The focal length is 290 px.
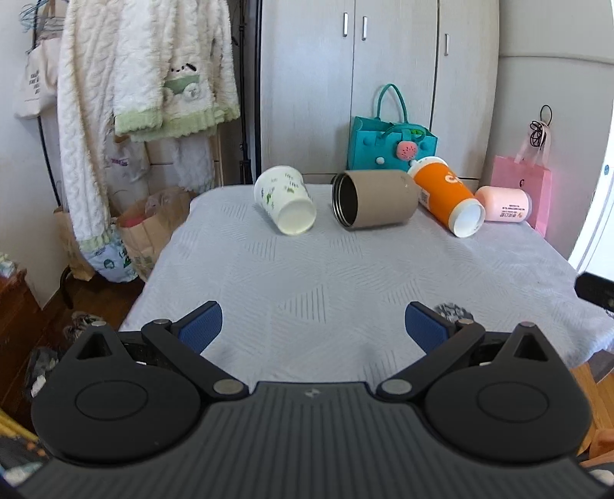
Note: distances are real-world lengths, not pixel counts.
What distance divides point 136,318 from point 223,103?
0.832 meters

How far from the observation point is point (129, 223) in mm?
921

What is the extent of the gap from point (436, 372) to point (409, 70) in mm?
1148

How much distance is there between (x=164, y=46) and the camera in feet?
1.595

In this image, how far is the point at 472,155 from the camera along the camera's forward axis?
3.734ft

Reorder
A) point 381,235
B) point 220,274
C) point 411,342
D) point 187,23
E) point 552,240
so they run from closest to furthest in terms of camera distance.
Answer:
point 411,342, point 220,274, point 381,235, point 187,23, point 552,240

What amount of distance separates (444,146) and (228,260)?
1120 mm

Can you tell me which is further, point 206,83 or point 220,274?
point 206,83

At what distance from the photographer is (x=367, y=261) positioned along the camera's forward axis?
0.317 meters

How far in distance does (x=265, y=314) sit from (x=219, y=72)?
86.9 cm

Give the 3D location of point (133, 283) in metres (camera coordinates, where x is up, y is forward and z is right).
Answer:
(-0.217, 1.118, -0.807)

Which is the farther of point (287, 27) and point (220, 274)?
point (287, 27)

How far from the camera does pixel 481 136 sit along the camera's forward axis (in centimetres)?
109.3

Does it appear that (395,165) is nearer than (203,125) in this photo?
No

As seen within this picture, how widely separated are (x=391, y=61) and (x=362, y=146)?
39.2cm

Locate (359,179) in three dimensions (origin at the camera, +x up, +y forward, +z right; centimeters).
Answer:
(7.0, 34.5, 6.1)

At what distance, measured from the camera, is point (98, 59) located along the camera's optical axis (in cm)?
52.6

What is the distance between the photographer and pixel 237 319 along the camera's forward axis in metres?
0.234

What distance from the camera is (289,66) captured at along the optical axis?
0.884m

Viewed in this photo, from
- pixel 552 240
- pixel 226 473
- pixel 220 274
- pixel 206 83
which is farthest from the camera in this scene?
pixel 552 240

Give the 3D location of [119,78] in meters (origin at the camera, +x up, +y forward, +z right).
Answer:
(0.355, 0.465, -0.430)

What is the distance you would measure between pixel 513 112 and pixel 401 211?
1.077m

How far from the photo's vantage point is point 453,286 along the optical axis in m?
0.281
